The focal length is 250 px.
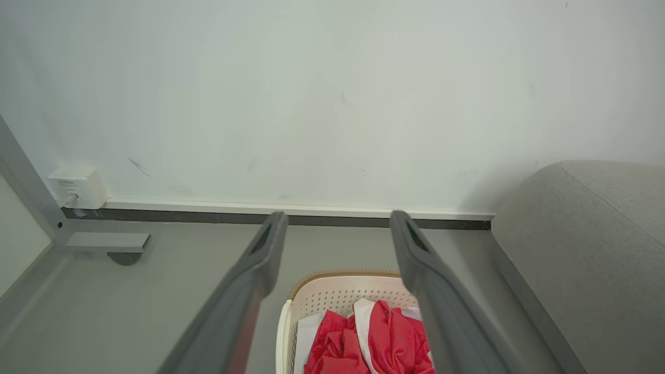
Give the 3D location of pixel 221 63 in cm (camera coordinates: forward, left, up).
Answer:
(47.0, 21.2, 25.6)

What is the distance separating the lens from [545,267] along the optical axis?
492 mm

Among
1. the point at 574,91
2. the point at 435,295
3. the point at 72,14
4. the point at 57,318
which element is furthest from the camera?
the point at 574,91

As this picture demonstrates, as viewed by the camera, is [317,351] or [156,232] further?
[156,232]

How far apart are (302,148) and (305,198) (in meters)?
0.147

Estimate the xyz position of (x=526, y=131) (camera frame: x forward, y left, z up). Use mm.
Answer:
(610, -476, 166)

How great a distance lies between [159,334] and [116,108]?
1.510ft

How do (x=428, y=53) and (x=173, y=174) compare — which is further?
(x=173, y=174)

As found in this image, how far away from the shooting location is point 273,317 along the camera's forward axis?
516 millimetres

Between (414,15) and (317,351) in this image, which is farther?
(414,15)

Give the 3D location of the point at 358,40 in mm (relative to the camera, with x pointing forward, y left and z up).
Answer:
(466, -48, 297)

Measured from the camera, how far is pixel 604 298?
0.384m

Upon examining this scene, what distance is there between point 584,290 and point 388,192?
0.434 metres

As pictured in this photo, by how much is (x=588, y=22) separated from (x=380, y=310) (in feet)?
2.290

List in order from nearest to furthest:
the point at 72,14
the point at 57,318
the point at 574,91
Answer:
the point at 72,14
the point at 57,318
the point at 574,91

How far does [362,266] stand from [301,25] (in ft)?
1.782

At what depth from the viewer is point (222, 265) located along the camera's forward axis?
60.2cm

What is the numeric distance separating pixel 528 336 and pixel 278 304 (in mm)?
556

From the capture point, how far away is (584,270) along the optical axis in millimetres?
419

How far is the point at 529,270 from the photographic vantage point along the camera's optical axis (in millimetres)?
528

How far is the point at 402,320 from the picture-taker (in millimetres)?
433

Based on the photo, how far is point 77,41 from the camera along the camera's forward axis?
0.423 m

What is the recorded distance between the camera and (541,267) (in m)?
0.501
